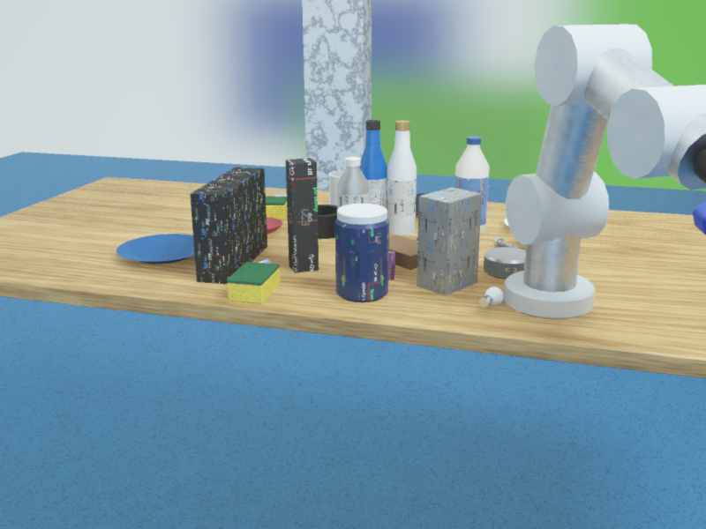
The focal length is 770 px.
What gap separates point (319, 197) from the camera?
191.5cm

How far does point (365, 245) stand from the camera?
4.005 feet

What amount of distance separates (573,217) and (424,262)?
265 mm

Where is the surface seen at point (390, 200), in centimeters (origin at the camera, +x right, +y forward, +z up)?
(7.8, 160.3, 13.3)

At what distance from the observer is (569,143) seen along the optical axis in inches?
43.35

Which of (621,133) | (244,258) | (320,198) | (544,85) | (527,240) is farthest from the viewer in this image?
(320,198)

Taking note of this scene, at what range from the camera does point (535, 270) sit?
1207 mm

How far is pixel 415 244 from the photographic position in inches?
57.49

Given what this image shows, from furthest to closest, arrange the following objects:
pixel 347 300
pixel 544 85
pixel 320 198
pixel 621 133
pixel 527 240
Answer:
pixel 320 198 > pixel 347 300 > pixel 527 240 > pixel 544 85 > pixel 621 133

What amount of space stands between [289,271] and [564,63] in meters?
0.61

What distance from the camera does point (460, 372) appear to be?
289.7cm

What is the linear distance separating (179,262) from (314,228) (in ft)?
0.90

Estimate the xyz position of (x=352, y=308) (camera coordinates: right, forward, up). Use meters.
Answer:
(-0.001, 1.237, -0.070)

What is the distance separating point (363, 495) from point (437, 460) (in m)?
0.29

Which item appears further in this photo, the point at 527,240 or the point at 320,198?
the point at 320,198

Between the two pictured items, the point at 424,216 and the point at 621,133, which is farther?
the point at 424,216

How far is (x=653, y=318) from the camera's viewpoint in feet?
3.91

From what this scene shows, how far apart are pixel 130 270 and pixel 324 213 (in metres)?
0.44

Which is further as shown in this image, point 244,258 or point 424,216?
point 244,258

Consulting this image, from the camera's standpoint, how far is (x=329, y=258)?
147.0 centimetres

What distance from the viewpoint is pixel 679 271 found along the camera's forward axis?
1.39 meters

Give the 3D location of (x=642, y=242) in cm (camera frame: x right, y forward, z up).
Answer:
(58.3, 155.6, 4.3)

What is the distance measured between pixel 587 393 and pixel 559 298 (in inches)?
66.63
